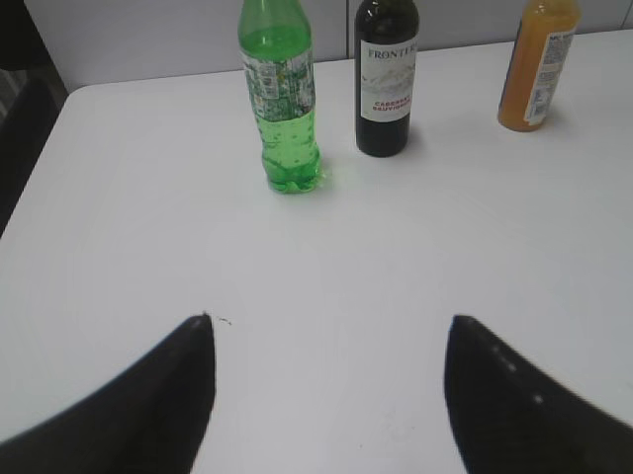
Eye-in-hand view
Query: If the camera image were flipped horizontally, on which side of the green sprite bottle at (280, 94) would the dark wine bottle at (384, 78) appear, right or left?
1: left
2: right
Result: 1
Query: In the camera's image, would moving the green sprite bottle at (280, 94) straight to the right head it toward the dark wine bottle at (384, 78)?
1: no
2: yes
Result: 2
